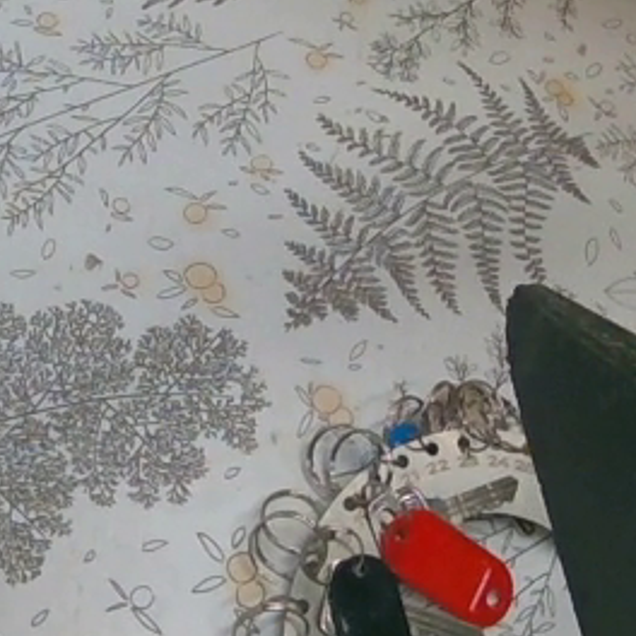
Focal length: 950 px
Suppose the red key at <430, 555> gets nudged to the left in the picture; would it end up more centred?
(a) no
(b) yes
b
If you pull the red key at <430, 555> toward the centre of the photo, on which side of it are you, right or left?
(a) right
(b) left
b
